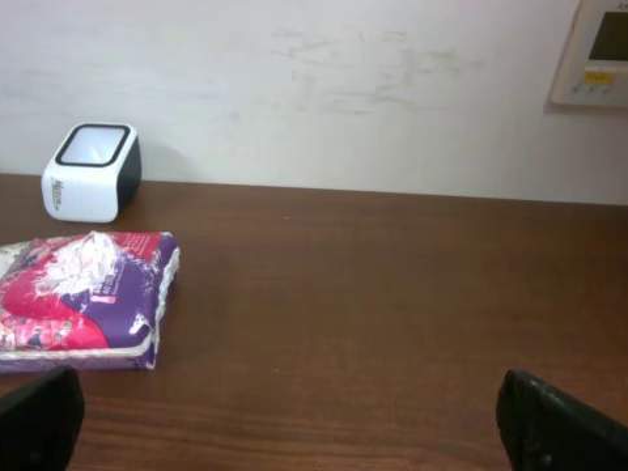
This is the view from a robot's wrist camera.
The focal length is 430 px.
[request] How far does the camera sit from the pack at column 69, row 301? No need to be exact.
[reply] 11 inches
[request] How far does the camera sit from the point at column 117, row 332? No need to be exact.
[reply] 11 inches
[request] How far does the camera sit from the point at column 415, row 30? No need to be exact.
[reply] 21 inches
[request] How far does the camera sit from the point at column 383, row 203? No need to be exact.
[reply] 24 inches
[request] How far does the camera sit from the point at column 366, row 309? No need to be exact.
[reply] 16 inches
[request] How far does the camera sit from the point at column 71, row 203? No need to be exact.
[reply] 19 inches
